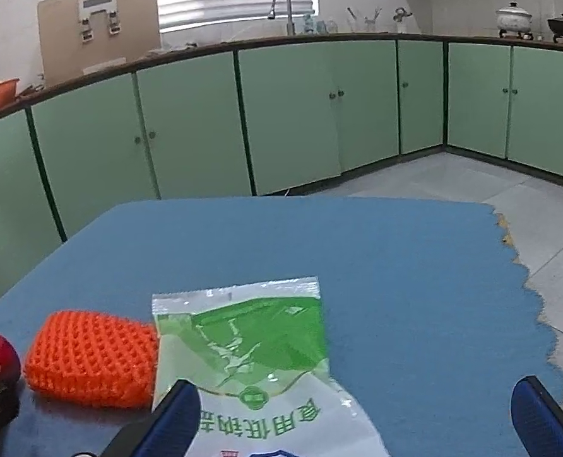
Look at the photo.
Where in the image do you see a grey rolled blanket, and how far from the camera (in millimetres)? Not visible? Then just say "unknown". unknown
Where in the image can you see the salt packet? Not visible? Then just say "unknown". column 267, row 396
